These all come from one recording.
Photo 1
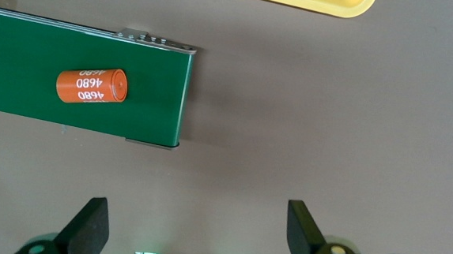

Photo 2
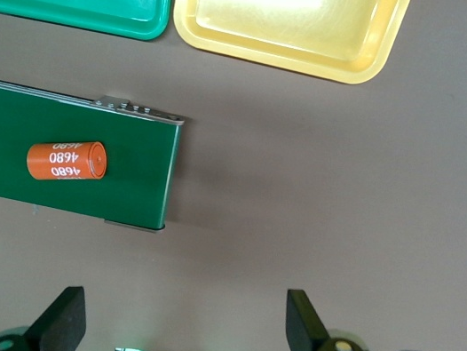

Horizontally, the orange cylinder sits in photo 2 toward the left.
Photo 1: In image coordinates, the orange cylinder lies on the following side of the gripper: left.
